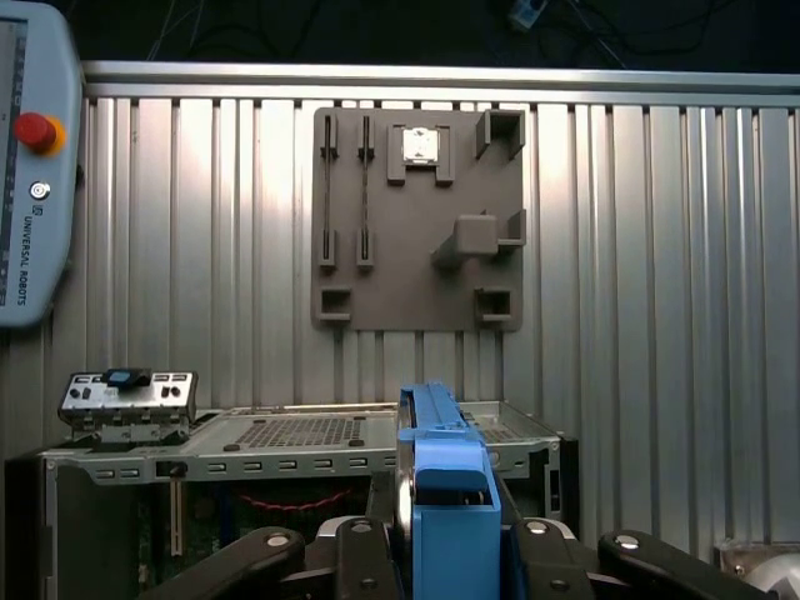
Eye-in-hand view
the grey fixture plate near (419, 224), width
Measure in inches. Return JSON. -> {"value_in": 8.0}
Work out how far the teach pendant near (30, 163) is from the camera's viewpoint. Measure in inches. Return JSON. -> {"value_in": 17.4}
please estimate depth for the grey fixture plate near (419, 224)
Measure in inches. Return JSON. -> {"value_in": 19.1}
